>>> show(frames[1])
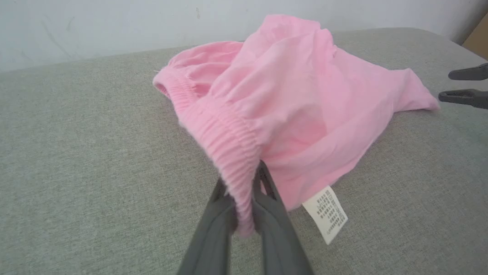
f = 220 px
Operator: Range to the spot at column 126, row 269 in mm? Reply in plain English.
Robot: 132mm, roughly.
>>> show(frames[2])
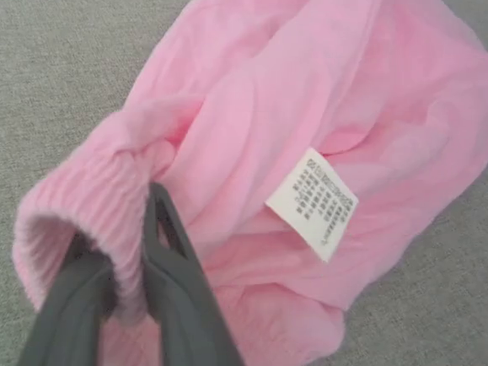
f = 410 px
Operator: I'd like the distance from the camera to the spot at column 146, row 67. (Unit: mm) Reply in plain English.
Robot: 198mm, roughly.
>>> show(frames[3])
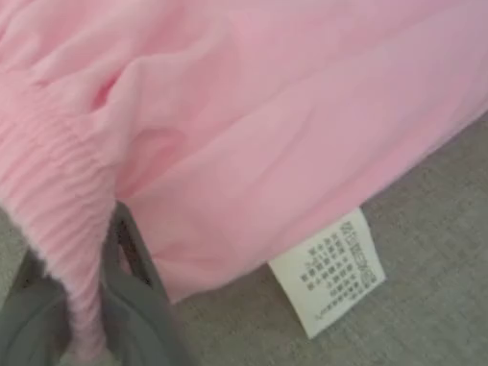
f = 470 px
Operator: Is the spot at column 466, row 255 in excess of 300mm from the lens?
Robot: no
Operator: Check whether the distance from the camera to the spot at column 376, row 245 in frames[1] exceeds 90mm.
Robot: yes
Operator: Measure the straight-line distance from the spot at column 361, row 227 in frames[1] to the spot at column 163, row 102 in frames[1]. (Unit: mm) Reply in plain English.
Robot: Close to 216mm.
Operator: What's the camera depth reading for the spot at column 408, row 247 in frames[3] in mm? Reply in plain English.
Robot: Looks like 157mm.
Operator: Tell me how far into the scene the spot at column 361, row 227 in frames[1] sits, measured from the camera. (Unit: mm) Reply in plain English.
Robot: Roughly 158mm from the viewpoint.
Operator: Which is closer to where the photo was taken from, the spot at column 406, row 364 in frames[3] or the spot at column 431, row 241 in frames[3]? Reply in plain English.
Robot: Closer: the spot at column 406, row 364 in frames[3]
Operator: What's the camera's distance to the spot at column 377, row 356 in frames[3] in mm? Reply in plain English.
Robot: Close to 133mm.
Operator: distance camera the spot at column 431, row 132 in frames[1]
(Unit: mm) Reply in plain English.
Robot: It's roughly 234mm from the lens.
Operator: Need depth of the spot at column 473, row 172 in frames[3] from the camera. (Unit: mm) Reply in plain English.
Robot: Roughly 183mm from the viewpoint.
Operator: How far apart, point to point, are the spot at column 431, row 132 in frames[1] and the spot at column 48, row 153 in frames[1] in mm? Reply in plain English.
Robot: ~373mm
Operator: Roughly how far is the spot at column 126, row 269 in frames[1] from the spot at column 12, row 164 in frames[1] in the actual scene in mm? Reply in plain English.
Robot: approx 135mm
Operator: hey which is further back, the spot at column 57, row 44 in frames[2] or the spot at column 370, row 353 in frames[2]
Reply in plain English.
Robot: The spot at column 57, row 44 in frames[2] is further away.
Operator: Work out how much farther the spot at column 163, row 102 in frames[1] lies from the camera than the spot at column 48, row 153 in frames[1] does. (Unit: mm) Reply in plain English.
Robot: Close to 52mm.
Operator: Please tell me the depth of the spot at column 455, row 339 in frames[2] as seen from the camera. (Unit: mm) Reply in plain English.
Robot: Approximately 197mm.
